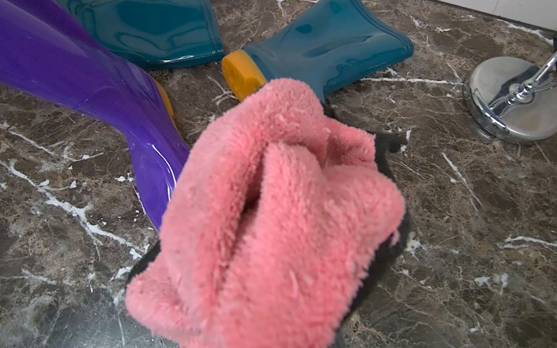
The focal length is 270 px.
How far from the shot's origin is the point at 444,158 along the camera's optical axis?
1.320 ft

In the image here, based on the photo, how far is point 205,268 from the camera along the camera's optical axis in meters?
0.066

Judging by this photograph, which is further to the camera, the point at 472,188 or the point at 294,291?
the point at 472,188

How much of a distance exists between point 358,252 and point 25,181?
46.9 cm

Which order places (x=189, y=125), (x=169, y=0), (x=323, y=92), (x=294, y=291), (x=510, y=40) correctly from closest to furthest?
(x=294, y=291)
(x=323, y=92)
(x=189, y=125)
(x=169, y=0)
(x=510, y=40)

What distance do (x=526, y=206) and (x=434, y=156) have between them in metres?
0.135

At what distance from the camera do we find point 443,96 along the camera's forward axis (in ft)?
1.444

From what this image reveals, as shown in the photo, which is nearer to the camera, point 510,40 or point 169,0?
point 169,0

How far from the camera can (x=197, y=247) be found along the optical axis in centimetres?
6.8

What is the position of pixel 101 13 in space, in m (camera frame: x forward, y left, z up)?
(0.408, 0.275, 0.233)

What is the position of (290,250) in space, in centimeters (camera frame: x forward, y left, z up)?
(6.6, -0.3, -1.7)

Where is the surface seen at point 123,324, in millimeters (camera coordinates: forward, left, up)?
(312, 179, -162)

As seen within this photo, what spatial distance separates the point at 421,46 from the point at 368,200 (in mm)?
507

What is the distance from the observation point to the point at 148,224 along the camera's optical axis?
35.1cm

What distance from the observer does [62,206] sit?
0.354 metres

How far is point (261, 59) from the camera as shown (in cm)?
37.3

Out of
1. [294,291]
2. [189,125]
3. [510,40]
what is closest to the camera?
[294,291]

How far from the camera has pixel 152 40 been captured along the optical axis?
1.366 ft

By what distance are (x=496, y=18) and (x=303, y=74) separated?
0.445 m

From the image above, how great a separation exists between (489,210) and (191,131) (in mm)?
434

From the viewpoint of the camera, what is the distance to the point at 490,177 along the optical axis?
0.395 meters

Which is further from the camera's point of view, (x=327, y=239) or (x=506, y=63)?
(x=506, y=63)

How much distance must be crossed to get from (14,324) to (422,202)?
0.520 metres
